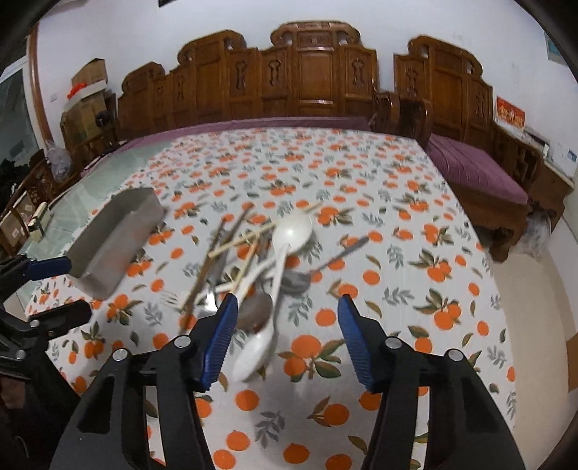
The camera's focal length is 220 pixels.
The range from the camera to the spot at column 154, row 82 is 1.156 m.
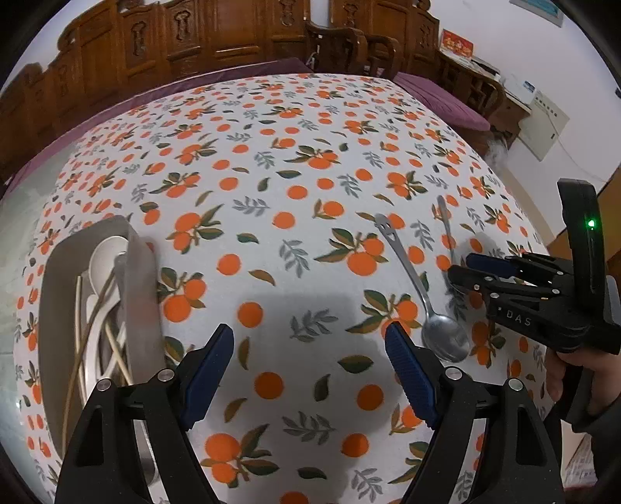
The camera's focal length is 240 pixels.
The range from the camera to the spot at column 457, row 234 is 0.241 m.
